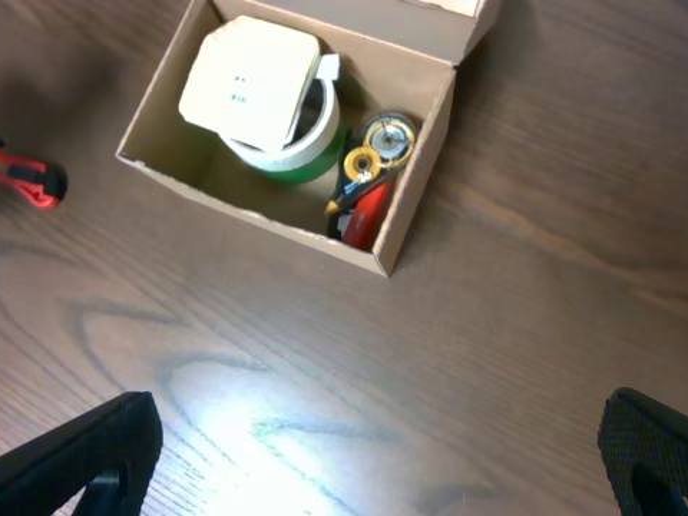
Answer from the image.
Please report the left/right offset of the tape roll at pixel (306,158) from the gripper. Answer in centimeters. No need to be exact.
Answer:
left: 5
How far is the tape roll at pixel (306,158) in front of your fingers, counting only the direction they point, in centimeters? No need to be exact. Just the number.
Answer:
26
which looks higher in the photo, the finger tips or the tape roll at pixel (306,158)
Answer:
the tape roll at pixel (306,158)
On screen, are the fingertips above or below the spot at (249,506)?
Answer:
above
